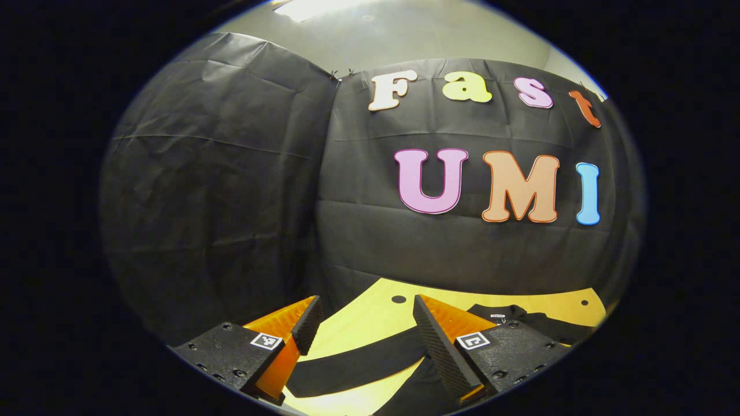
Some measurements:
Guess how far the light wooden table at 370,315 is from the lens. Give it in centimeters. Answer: 48.1
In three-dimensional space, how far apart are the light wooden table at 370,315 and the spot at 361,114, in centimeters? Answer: 108.7
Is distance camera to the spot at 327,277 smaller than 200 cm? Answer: yes
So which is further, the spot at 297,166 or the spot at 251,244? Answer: spot at 297,166
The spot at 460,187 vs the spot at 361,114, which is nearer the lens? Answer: spot at 460,187
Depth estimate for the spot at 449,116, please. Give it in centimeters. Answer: 66.9
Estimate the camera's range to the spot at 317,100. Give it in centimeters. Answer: 87.3
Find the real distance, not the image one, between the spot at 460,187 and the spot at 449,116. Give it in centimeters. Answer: 37.6
